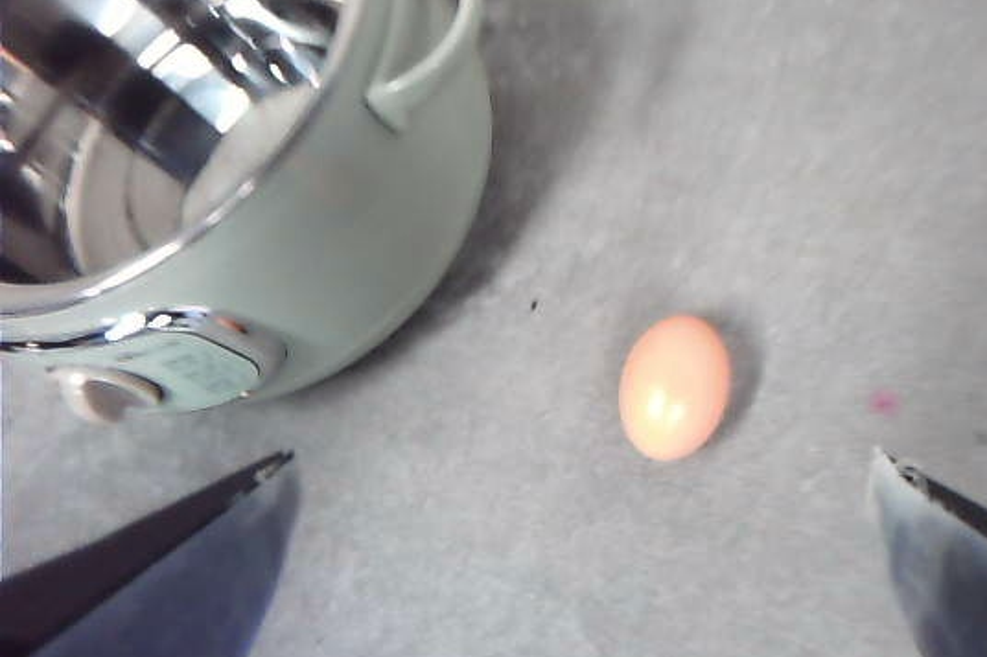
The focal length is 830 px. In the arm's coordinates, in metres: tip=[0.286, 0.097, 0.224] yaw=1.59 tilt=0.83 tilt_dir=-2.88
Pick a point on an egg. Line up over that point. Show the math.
Egg: at (676, 372)
Where the gripper would land: (732, 603)
Error right in the picture ≈ -0.012 m
Error up in the picture ≈ 0.080 m
Picture right, in the arm's axes = (cos(yaw), sin(yaw)) = (cos(1.59), sin(1.59)) = (-0.019, 1.000)
Picture up, in the arm's axes = (-sin(yaw), cos(yaw)) = (-1.000, -0.019)
Move = error right * picture right + error up * picture up = -0.012 * (-0.019, 1.000) + 0.080 * (-1.000, -0.019) = (-0.080, -0.014) m
Goal = tip + move = (0.286, 0.097) + (-0.080, -0.014) = (0.206, 0.083) m
Distance to move = sqrt((-0.080)^2 + (-0.014)^2) = 0.081 m
Already lined up (within 0.02 m)? 0.081 >= 0.02, so no
